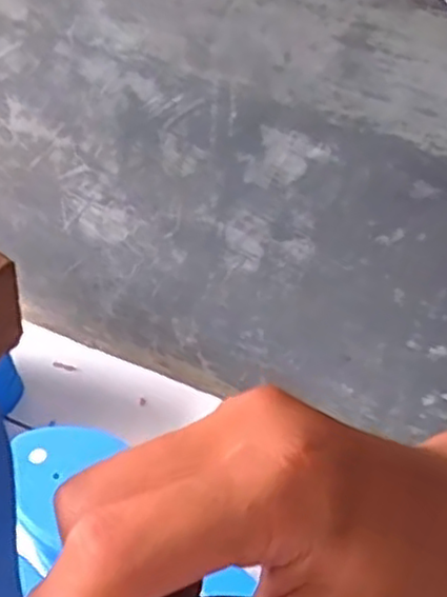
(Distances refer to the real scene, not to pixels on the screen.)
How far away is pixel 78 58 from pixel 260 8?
0.20 meters

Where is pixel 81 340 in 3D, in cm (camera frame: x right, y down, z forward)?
(-18.2, 5.5, 96.4)

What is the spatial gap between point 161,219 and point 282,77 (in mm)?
225

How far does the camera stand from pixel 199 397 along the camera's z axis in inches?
35.61

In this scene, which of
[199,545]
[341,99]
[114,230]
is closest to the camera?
[199,545]

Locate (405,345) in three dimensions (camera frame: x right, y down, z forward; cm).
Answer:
(18.0, 4.7, 71.8)

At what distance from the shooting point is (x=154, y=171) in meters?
0.73

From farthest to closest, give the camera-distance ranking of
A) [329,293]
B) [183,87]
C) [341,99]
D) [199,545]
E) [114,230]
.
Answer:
[114,230]
[329,293]
[183,87]
[341,99]
[199,545]

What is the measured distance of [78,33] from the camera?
26.44 inches

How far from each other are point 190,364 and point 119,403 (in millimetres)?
98

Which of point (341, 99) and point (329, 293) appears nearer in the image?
point (341, 99)

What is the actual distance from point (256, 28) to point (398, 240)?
0.710 ft

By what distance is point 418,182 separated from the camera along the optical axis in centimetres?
60.1

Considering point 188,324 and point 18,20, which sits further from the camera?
point 188,324

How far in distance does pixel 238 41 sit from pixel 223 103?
6.2cm

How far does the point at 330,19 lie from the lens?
0.55 metres

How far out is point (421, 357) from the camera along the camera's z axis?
720mm

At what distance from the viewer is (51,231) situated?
2.826 feet

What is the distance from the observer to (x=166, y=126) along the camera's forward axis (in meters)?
0.69

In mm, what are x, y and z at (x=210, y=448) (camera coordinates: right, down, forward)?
(-3, 35, 170)

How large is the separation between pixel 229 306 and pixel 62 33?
1.041 feet

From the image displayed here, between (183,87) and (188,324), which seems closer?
(183,87)

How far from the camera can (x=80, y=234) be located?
0.84 metres
